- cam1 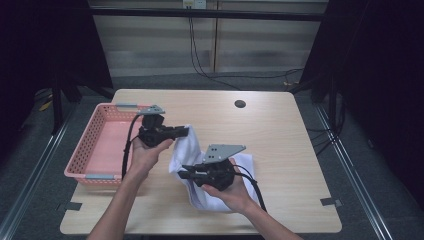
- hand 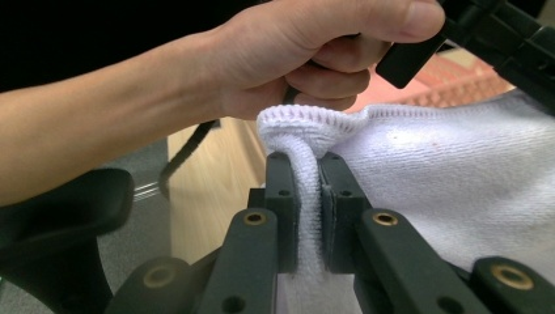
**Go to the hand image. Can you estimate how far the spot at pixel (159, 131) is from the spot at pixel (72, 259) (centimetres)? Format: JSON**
{"answer_cm": 23.0}

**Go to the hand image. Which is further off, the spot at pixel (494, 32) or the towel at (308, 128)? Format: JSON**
{"answer": "spot at pixel (494, 32)"}

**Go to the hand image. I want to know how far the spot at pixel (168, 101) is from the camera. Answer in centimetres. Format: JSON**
{"answer_cm": 18.2}

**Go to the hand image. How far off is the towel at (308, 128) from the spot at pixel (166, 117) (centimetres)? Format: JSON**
{"answer_cm": 11.7}

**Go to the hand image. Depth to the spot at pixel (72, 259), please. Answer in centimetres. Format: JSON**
{"answer_cm": 31.5}

